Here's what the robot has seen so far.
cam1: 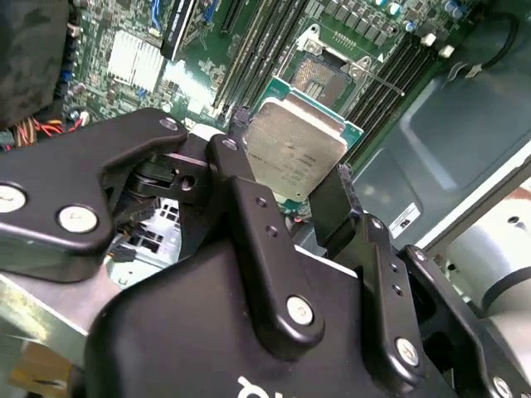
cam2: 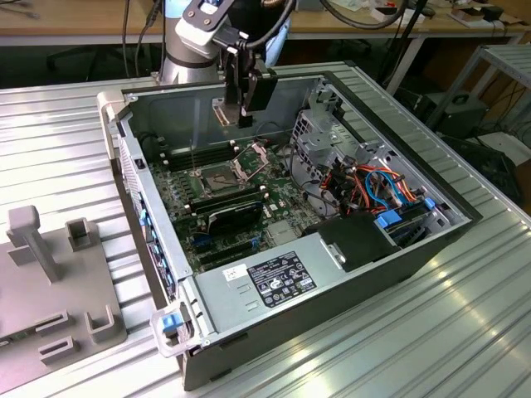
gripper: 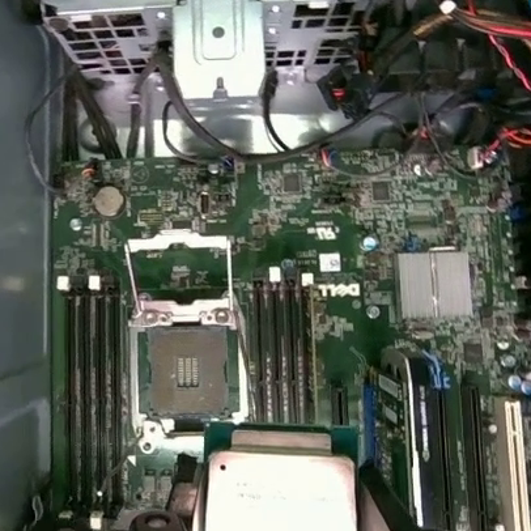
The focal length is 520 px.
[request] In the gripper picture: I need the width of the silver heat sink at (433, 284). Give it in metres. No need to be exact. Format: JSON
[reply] {"result_m": 0.04}
